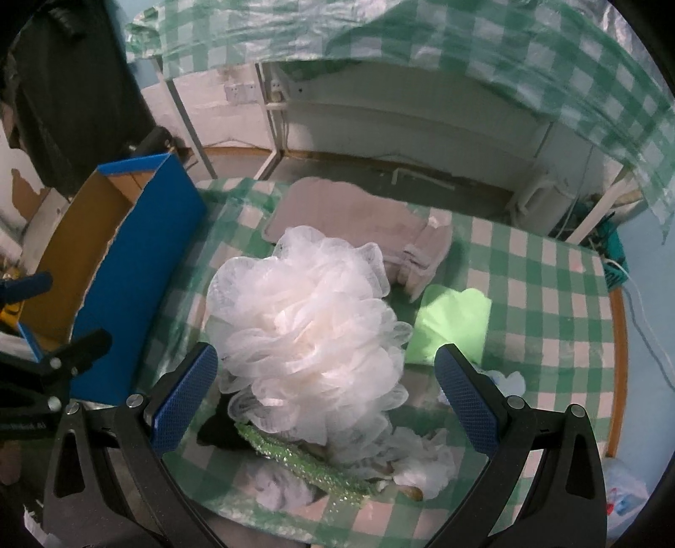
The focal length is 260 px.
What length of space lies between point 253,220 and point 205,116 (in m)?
0.83

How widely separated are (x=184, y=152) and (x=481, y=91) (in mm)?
1203

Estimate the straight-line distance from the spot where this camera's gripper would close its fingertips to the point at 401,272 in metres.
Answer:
0.14

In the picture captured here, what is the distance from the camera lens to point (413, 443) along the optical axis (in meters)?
0.19

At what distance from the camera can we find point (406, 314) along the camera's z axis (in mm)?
270

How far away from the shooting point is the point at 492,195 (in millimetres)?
781

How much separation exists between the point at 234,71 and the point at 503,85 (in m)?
0.79

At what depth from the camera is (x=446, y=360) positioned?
94mm

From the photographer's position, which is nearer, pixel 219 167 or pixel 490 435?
pixel 490 435

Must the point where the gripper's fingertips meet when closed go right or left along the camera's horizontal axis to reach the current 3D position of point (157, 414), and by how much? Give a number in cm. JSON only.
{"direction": "left", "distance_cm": 5.0}

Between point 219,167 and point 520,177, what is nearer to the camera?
point 520,177

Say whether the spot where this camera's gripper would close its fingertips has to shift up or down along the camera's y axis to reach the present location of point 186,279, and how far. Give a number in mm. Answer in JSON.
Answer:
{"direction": "up", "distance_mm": 28}

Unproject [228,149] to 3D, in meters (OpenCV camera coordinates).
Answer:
(-0.409, -0.518, 0.947)

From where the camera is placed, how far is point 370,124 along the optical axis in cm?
71.7

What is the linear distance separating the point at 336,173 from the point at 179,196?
27.66 inches

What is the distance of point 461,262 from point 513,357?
13.4cm

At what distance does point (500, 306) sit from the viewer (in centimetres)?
26.4

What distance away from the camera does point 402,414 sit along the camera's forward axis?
224 mm

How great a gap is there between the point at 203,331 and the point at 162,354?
6.3 cm

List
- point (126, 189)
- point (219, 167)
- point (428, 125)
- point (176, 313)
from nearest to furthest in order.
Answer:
point (176, 313) < point (126, 189) < point (428, 125) < point (219, 167)

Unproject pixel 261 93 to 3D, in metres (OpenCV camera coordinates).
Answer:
(-0.207, -0.567, 0.664)

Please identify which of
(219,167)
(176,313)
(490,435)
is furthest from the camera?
(219,167)

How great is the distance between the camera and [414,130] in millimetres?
682

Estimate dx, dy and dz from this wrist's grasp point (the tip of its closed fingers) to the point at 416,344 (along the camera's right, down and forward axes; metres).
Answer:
(0.093, 0.038, 0.126)

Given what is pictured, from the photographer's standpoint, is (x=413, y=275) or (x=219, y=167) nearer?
(x=413, y=275)

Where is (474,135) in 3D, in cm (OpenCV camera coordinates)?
(44.4, -41.4, 61.0)

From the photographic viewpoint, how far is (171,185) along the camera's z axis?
233mm
